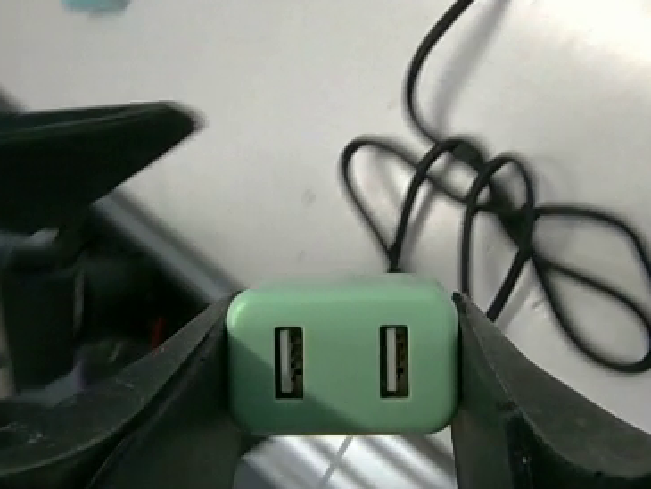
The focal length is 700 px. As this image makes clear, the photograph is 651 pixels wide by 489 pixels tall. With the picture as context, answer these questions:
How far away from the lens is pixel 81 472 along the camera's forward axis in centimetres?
6.9

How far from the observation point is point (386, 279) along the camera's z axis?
0.125 metres

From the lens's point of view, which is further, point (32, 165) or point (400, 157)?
point (400, 157)

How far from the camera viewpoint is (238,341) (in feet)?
0.404

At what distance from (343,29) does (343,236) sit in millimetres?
133

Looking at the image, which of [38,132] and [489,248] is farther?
[489,248]

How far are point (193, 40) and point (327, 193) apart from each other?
159 millimetres

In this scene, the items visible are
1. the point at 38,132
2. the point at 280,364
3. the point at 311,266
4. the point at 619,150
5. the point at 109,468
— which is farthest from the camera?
the point at 311,266

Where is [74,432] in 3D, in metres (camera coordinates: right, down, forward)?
(-0.028, 0.021, 0.082)

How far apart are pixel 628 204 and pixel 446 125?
11.4cm

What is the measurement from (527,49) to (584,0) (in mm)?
39

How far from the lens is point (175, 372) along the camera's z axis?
10.4cm

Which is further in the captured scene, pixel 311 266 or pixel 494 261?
pixel 311 266

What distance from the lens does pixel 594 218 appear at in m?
0.352

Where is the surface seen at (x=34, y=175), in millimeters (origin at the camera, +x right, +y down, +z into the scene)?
(-83, -20, 205)

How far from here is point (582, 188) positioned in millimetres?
374

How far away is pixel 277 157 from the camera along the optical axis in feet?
1.579

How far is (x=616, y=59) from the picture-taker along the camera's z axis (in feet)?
1.181

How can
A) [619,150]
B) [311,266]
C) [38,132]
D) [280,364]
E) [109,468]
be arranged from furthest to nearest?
[311,266] > [619,150] > [38,132] > [280,364] > [109,468]

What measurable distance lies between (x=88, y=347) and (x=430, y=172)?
0.869 ft

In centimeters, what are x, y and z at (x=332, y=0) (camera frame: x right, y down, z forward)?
(0.5, -15.7, 44.9)

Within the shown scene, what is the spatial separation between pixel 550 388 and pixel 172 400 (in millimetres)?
51

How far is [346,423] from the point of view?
0.121m
